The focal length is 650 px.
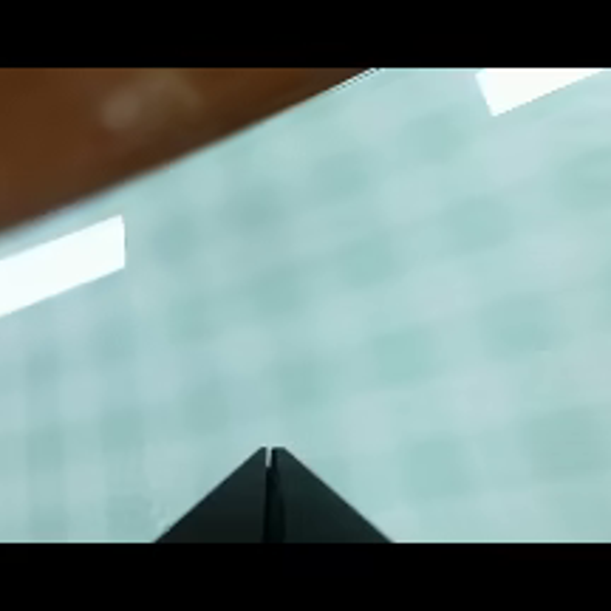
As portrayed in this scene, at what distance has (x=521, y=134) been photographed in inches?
19.15

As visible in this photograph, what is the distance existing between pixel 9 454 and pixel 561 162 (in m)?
0.51

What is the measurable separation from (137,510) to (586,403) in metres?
0.34

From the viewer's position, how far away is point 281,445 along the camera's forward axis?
0.48 meters

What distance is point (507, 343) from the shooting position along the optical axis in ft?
1.46

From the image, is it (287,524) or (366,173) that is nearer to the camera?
(287,524)

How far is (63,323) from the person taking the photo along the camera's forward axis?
59.8 cm

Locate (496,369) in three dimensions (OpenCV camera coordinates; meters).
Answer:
(0.128, 0.043, 0.442)

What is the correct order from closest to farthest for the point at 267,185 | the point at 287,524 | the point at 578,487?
the point at 287,524
the point at 578,487
the point at 267,185

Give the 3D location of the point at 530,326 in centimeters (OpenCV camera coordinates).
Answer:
(15.0, 1.5, 44.4)

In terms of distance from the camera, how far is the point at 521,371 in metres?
0.44

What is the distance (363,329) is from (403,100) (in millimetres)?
188

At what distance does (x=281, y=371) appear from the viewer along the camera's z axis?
501 millimetres

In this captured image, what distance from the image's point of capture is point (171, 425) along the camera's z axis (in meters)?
0.52

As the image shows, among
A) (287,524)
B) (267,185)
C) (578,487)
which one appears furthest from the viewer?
(267,185)

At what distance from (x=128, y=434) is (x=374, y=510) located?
0.719 ft

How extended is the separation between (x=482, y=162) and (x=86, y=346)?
0.37 metres

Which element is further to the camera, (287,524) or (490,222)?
(490,222)

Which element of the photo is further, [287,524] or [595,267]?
[595,267]

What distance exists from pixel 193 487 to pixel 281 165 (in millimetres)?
276

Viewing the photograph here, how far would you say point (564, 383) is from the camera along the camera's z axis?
42.5 cm

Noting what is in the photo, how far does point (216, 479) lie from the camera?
0.49 metres

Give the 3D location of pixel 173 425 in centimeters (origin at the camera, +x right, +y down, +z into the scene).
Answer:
(-10.7, 9.8, 52.0)
